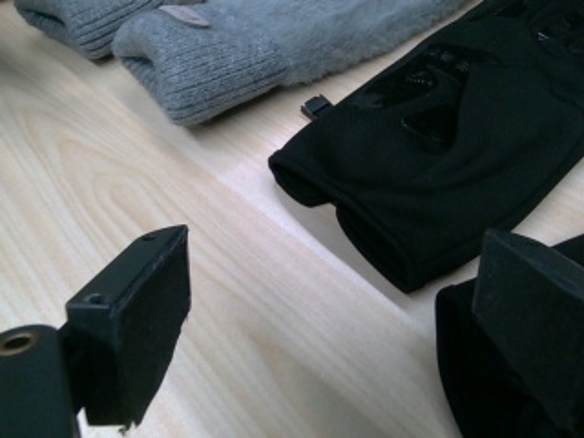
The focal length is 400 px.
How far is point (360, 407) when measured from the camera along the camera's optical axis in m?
0.12

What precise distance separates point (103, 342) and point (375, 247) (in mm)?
101

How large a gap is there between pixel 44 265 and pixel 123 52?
11.4 cm

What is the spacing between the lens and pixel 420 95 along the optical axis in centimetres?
18.1

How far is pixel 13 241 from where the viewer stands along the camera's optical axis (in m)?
0.18

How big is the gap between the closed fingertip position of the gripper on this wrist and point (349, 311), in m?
0.04

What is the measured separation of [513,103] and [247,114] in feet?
0.41

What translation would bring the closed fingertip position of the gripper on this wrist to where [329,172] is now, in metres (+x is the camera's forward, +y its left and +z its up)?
(0.046, -0.006, 0.025)

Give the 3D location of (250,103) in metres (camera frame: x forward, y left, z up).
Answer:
(0.210, 0.022, 0.061)

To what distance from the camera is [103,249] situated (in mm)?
168

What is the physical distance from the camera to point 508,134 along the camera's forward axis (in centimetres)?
15.9

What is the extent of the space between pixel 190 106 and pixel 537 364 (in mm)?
158

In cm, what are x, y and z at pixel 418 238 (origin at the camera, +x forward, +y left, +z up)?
(13.5, -4.3, -0.7)

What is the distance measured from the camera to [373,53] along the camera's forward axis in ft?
0.70

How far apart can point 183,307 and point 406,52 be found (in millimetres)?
192

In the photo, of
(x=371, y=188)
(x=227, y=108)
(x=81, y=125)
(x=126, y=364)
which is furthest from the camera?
(x=81, y=125)

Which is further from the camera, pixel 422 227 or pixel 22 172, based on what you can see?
pixel 22 172

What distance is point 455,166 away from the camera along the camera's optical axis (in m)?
0.15

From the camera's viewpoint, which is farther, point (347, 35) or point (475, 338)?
point (347, 35)

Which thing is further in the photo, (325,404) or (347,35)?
(347,35)

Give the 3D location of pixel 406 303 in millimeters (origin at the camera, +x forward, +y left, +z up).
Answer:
(140, -40, -30)

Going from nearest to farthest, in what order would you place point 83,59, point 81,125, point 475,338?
1. point 475,338
2. point 81,125
3. point 83,59

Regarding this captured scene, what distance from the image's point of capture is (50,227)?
0.18 m

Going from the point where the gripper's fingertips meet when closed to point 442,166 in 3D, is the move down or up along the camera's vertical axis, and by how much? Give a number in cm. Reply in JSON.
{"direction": "up", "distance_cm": 2.7}

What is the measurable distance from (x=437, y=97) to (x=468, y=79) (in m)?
0.02

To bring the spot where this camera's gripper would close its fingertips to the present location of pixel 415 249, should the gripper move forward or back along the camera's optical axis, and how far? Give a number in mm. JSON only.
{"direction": "forward", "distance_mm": 22}

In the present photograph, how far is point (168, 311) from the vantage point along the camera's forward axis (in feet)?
0.27
